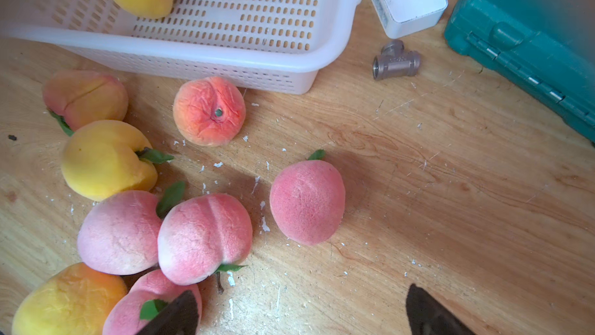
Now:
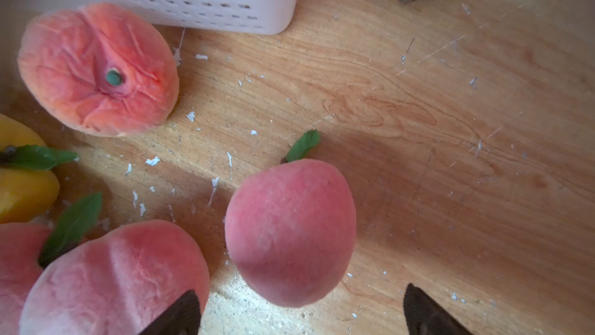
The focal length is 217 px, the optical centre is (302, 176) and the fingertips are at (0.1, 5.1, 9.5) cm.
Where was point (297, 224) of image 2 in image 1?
[313, 185]
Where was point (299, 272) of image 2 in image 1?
[312, 211]
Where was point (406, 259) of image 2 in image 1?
[380, 235]
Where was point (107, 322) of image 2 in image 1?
[209, 232]
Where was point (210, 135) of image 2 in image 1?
[256, 150]
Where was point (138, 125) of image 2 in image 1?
[223, 138]
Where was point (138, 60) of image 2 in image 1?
[231, 104]
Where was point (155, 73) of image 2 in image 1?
[237, 111]
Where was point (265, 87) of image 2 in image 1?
[293, 123]
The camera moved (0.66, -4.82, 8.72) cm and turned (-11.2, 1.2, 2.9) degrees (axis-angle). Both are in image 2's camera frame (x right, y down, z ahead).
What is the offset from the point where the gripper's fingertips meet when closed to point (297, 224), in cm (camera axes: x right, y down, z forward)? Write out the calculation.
In image 1: (313, 185)
Lens distortion: small
Corrected for the turn = (313, 185) rotated by (11.2, -1.2, -2.9) degrees = (308, 142)
Disparity in y = 142 − 224 = -82 px
Pixels from centre = 142 − 176 = -34 px
Depth = (focal length × move down − pixels from centre × move ahead) ÷ disparity = (217 × (-4.82) − (-34) × 8.72) ÷ (-82) = (-1045.94 − (-296.48)) ÷ (-82) = -749.46 ÷ (-82) = 9.1 cm
Right of the camera = (x − centre x) × depth ÷ focal length = (297 − 302) × 9.1 ÷ 217 = -0.2 cm
Down from the camera = (y − centre y) × depth ÷ focal length = (224 − 176) × 9.1 ÷ 217 = 2.0 cm
From the fingertips = (right, down, depth) − fingertips = (-0.2, 2.0, 9.1) − (0.1, 5.1, 9.5) = (-0.3, -3.1, -0.4) cm
Is that point where the fingertips would close? no
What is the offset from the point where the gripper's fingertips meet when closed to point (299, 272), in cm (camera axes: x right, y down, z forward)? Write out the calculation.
In image 1: (312, 211)
Lens distortion: small
Corrected for the turn = (312, 211) rotated by (11.2, -1.2, -2.9) degrees = (308, 168)
Disparity in y = 168 − 272 = -104 px
Pixels from centre = 168 − 176 = -8 px
Depth = (focal length × move down − pixels from centre × move ahead) ÷ disparity = (217 × (-4.82) − (-8) × 8.72) ÷ (-104) = (-1045.94 − (-69.76)) ÷ (-104) = -976.18 ÷ (-104) = 9.4 cm
Right of the camera ≈ -0.1 cm
Down from the camera ≈ 3.8 cm
From the fingertips = (right, down, depth) − fingertips = (-0.1, 3.8, 9.4) − (0.1, 5.1, 9.5) = (-0.2, -1.3, -0.1) cm
Is that point where the fingertips would close? maybe
